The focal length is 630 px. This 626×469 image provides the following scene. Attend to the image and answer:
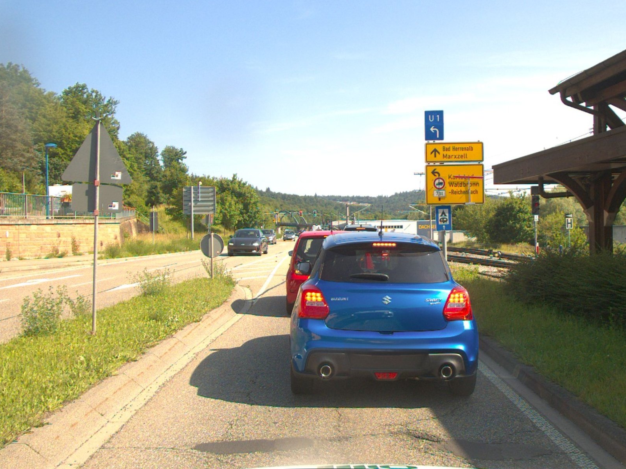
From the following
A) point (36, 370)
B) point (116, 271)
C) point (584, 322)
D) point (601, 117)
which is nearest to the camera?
point (36, 370)

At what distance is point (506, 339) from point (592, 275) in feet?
7.52

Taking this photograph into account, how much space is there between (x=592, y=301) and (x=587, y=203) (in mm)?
4403

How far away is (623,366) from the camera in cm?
621

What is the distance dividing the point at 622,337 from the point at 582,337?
71cm

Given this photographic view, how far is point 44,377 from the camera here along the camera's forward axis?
5.57 m

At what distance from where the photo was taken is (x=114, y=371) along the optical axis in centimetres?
608

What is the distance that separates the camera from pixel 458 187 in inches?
762

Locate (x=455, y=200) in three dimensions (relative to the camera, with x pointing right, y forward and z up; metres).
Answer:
(4.38, 19.34, 1.00)

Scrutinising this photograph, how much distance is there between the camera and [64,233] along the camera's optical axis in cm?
3002

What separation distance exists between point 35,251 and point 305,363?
24832mm

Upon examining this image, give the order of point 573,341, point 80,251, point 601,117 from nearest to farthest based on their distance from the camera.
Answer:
point 573,341, point 601,117, point 80,251

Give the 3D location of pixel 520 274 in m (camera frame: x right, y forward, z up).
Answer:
(3.86, 11.66, -0.70)

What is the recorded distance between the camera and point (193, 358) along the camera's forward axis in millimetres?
7448

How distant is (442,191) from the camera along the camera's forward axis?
1936 centimetres

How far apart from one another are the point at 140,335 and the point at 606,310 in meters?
6.20

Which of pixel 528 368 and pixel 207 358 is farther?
pixel 207 358

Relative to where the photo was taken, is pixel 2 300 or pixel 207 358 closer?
pixel 207 358

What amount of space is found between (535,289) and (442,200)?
840cm

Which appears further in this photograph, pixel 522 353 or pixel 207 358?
pixel 207 358

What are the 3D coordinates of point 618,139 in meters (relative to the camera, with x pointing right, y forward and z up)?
(4.69, 9.54, 1.39)

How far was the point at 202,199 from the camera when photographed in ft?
199

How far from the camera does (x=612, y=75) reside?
1152 centimetres
